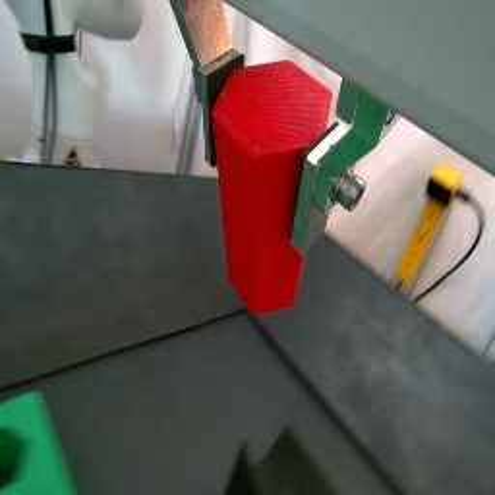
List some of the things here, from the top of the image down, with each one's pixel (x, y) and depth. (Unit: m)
- yellow emergency stop device: [443, 184], 0.499 m
- green plastic block: [31, 459], 0.266 m

